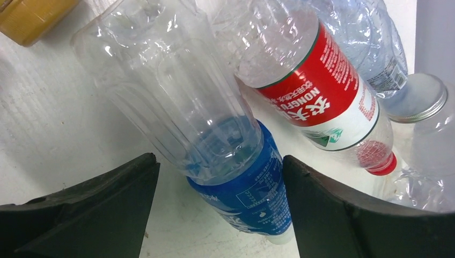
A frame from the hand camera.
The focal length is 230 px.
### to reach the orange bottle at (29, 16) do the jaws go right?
No.

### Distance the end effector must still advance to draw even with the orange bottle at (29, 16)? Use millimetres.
14 mm.

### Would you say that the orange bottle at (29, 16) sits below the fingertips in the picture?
No.

